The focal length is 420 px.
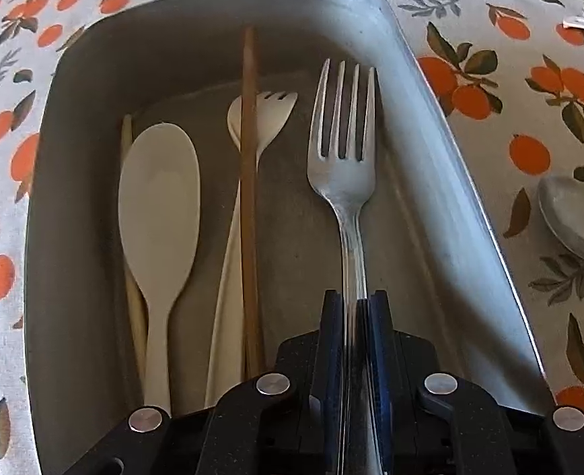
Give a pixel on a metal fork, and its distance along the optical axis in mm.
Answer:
[342,160], 150 mm

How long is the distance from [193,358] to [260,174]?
7.5 cm

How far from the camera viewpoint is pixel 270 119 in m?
0.15

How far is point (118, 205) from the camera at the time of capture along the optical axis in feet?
0.47

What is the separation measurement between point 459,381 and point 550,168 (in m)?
0.13

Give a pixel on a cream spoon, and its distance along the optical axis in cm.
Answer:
[159,200], 14.3 cm

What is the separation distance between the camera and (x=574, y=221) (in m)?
0.14

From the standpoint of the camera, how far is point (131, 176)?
0.14m

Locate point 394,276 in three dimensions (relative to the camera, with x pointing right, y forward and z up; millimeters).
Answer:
(36, 145, -14)

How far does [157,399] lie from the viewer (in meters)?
0.13

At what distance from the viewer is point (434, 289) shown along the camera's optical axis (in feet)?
0.46

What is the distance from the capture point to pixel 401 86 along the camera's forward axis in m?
0.13

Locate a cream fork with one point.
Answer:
(265, 113)

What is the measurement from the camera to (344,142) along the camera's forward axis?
15.1cm

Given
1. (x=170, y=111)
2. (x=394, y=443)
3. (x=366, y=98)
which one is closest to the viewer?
(x=394, y=443)

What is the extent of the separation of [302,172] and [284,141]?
0.02m

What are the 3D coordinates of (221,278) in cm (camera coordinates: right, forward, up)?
(-2.6, 14.8, -1.5)

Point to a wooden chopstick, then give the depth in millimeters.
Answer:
(249, 180), 139 millimeters

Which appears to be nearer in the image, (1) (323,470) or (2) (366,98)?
(1) (323,470)

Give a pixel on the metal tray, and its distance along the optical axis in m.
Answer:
(438, 120), 0.105 m

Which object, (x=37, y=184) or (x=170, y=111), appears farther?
(x=170, y=111)

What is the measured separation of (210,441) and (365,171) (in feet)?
0.36
